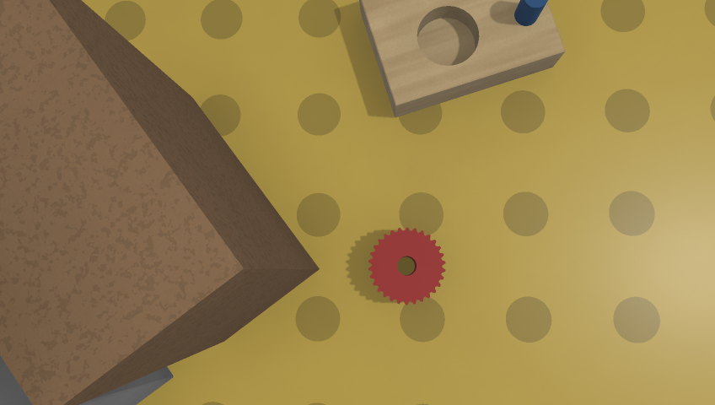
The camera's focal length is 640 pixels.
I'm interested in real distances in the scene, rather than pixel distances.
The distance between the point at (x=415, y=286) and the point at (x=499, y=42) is 12.0 centimetres.
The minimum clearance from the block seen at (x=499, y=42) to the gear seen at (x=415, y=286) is 5.7 centimetres.
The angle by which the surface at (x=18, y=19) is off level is 0 deg.
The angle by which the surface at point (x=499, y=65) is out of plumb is 90 deg.
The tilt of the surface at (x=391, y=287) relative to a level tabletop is 0 deg.
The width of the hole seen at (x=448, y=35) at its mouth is 2.9 centimetres.
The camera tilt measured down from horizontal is 83 deg.
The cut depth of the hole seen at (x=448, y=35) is 1.4 centimetres.
